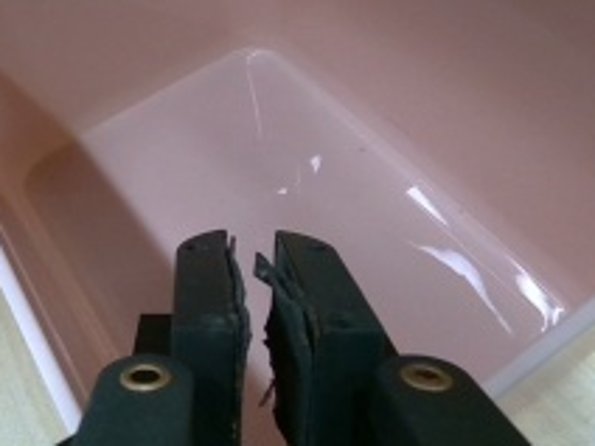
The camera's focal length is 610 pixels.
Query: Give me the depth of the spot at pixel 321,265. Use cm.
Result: 9.3 cm
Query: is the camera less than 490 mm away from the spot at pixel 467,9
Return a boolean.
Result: true
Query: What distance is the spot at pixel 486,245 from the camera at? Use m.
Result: 0.242 m
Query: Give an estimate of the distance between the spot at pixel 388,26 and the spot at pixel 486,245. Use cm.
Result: 9.0 cm
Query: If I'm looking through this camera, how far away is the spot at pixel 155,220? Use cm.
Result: 25.3 cm
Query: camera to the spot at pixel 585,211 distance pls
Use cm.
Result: 20.3 cm
